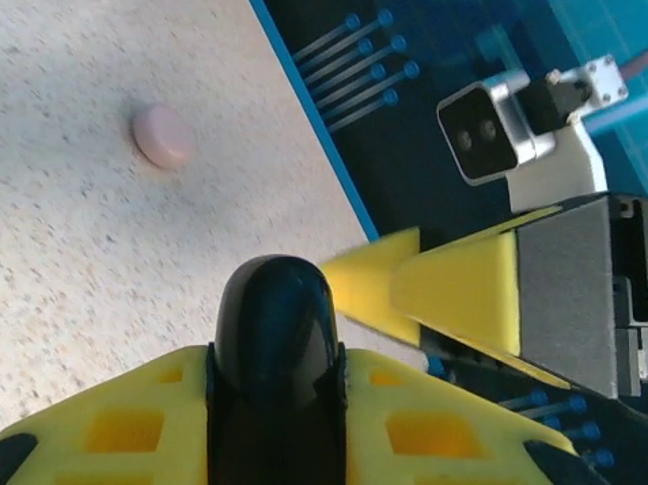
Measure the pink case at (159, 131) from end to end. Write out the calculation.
Real span ≈ 4.7 cm
Endpoints: (144, 110), (184, 163)
Span in the image = sqrt((184 - 144)^2 + (163 - 110)^2) = 66 px
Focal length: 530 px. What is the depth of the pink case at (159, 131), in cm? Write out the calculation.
Distance from the camera = focal length * real span / span in the image = 530 * 4.7 / 66 = 37.7 cm
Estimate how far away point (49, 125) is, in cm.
31.9
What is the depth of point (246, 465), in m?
0.074
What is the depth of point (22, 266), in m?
0.266
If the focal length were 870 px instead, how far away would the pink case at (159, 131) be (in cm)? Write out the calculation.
Distance from the camera = focal length * real span / span in the image = 870 * 4.7 / 66 = 62.0 cm
